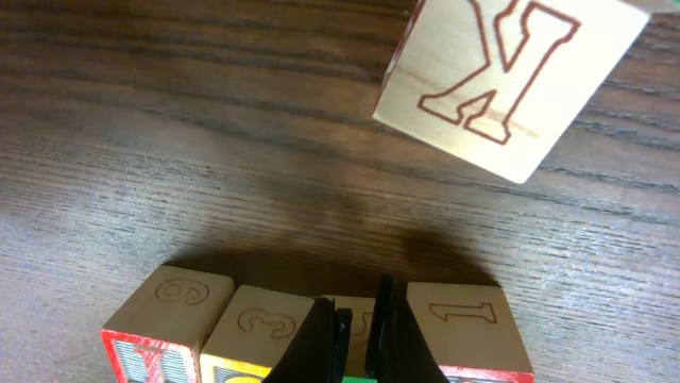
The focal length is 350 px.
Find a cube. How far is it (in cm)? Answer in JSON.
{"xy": [502, 65], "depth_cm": 5.4}
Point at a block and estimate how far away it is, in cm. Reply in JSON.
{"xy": [156, 330], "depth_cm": 10.4}
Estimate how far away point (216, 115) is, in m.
0.098
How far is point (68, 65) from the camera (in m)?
0.098
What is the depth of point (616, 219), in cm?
9.4
